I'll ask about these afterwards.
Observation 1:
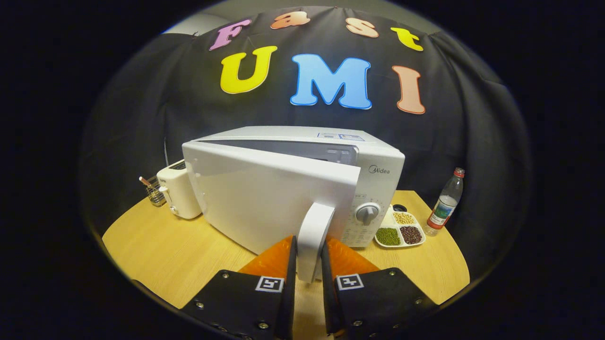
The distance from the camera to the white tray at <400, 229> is 330 mm.
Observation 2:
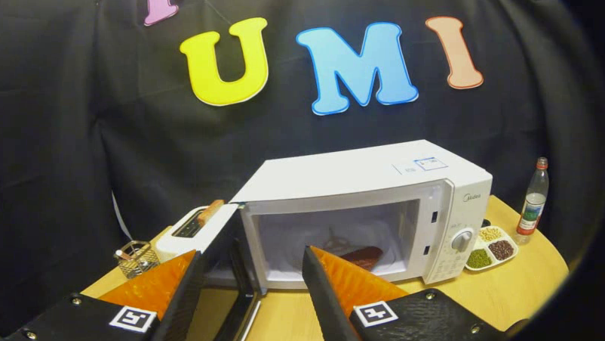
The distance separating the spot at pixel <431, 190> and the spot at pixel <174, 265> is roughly 315 mm.
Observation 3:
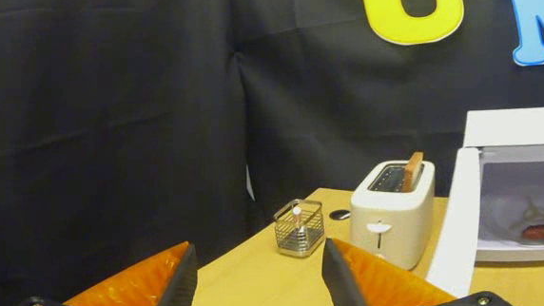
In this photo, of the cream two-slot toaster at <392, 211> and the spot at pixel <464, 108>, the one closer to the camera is the cream two-slot toaster at <392, 211>.
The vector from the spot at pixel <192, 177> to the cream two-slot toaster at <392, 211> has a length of 622 mm.
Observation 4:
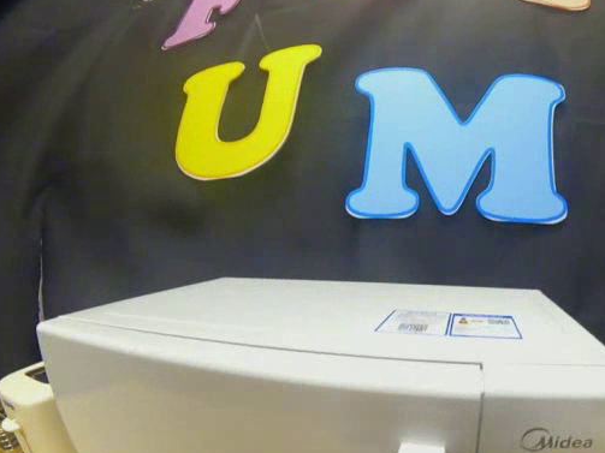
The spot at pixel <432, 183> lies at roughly 591 mm from the camera.
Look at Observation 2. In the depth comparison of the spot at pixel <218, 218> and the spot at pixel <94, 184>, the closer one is the spot at pixel <218, 218>.
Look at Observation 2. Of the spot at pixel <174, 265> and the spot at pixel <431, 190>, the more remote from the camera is the spot at pixel <431, 190>.
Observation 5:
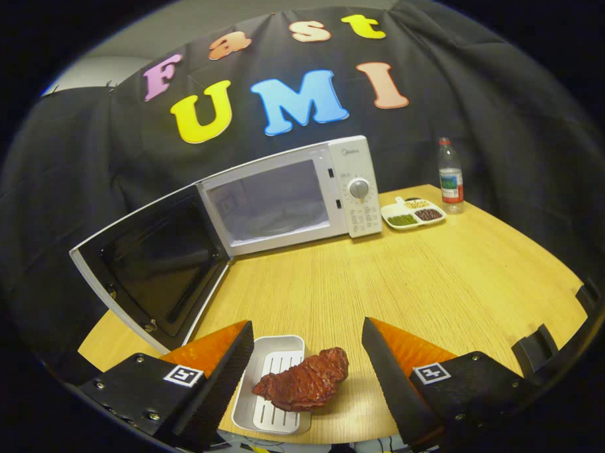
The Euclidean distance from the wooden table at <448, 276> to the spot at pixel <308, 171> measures 367 mm.
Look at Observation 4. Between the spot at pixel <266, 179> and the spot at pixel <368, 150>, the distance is 190 mm.
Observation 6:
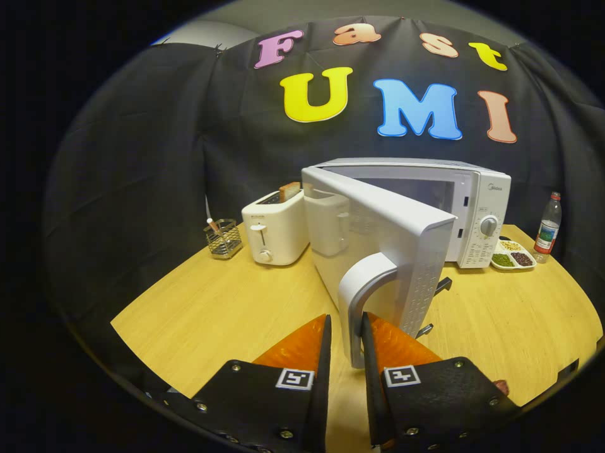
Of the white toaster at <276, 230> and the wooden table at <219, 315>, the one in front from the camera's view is the wooden table.
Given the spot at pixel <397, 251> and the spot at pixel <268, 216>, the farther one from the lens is the spot at pixel <268, 216>.
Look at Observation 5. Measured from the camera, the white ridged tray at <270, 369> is 206 mm away.
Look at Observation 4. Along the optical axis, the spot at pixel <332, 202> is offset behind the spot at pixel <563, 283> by 174 mm.
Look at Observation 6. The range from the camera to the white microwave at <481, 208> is 266 mm.
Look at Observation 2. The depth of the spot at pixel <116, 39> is 661 mm.
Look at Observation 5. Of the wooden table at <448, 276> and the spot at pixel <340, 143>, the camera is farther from the spot at pixel <340, 143>.
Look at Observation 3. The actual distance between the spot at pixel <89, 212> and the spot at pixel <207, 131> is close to 439 mm.
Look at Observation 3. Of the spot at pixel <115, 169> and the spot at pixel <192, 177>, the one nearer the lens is the spot at pixel <115, 169>.
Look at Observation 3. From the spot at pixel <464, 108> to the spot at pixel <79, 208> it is 1003 mm.
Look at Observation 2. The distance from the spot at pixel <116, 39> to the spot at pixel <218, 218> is 1000 mm.
